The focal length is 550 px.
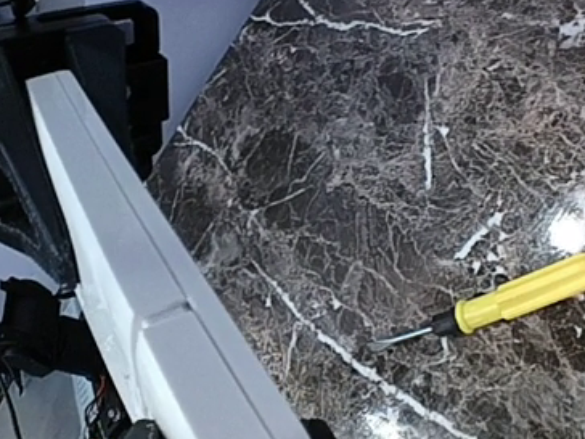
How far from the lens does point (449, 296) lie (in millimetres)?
320

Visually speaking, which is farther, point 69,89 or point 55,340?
point 55,340

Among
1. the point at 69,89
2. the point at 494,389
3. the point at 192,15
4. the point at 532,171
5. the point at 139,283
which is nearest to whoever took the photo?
the point at 139,283

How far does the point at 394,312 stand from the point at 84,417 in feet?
1.39

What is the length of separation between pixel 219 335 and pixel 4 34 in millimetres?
129

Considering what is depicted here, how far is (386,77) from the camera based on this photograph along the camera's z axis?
41.7 centimetres

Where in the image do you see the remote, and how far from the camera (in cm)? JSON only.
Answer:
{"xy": [124, 243], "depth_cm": 9.6}

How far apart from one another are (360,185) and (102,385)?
1.189 feet

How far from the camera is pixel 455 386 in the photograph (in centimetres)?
29.7

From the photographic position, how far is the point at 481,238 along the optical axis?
1.038ft

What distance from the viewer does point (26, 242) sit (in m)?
0.14

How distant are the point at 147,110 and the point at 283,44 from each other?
0.37 metres

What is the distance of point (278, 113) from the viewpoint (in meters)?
0.51

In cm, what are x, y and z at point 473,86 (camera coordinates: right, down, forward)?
(12.4, -8.7, 35.2)

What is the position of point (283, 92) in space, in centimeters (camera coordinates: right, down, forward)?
(-0.8, -12.0, 51.4)

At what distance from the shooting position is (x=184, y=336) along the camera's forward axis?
81 millimetres

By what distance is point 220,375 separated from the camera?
0.08m

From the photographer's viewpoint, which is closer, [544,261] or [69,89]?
[69,89]
